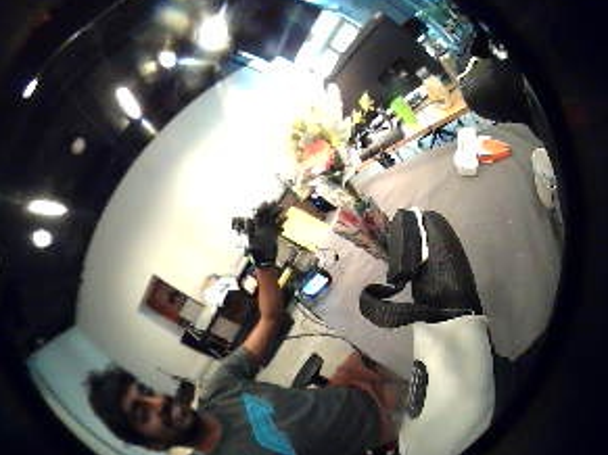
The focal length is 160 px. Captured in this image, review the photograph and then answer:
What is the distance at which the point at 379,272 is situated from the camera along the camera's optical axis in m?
0.501

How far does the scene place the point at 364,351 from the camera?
0.357 m

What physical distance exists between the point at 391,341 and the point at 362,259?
0.326 metres

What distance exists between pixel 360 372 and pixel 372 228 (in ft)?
1.743

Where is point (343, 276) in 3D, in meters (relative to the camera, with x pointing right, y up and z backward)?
(0.167, -0.200, -0.643)

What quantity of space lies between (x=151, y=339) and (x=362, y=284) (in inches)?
154.60

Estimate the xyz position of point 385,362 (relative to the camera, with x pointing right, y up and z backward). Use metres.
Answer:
(0.208, -0.318, -0.290)

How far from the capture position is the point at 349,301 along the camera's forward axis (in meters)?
0.533

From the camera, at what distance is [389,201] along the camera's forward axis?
67.4 centimetres

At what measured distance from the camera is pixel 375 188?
0.841 m

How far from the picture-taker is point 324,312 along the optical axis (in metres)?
0.606

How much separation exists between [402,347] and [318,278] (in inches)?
16.90

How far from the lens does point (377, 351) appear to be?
0.329 metres

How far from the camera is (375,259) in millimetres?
551

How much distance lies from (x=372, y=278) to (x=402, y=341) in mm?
234

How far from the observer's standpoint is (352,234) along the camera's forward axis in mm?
380

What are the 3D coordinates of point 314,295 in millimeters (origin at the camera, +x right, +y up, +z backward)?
(54, -314, -712)
